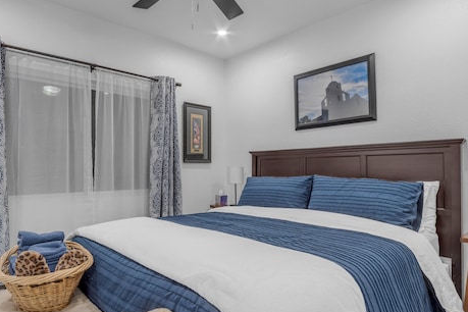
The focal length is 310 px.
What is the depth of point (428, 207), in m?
2.26
